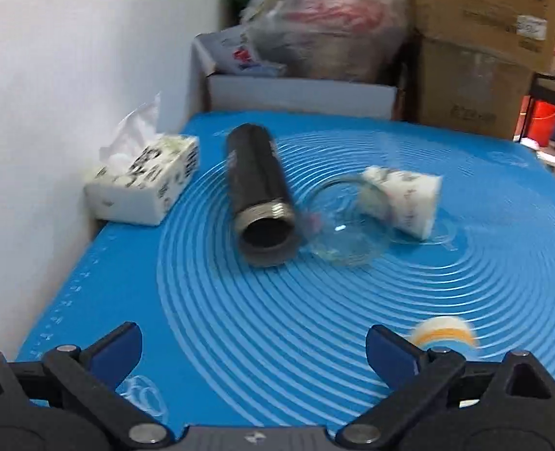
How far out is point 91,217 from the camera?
37.8cm

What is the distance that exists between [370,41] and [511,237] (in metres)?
0.48

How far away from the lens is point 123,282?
1.018 ft

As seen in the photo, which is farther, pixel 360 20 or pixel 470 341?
pixel 360 20

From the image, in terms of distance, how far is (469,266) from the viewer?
13.17 inches

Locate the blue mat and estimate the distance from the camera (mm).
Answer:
(499, 274), 324 mm

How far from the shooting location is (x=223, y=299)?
11.77 inches

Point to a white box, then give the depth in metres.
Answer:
[300,92], 0.656 metres

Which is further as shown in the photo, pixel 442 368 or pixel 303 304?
pixel 303 304

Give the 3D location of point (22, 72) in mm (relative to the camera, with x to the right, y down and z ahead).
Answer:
(-219, -138, 238)

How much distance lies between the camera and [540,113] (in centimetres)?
177.3

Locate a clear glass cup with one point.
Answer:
[346,225]

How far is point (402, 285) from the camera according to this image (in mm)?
314

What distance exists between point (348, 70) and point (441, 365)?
2.178ft

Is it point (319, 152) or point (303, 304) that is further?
point (319, 152)

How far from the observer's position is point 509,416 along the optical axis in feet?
0.18

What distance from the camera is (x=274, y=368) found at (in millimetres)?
246

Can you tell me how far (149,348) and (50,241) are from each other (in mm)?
159

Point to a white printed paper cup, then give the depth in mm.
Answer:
[402, 204], 347 mm

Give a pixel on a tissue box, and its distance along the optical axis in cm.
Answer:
[144,184], 35.3 cm

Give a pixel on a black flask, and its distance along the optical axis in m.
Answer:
(259, 199), 0.313 m

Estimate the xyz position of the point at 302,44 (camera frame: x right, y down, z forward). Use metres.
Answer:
(0.053, -0.358, 0.654)

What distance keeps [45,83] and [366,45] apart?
587 millimetres
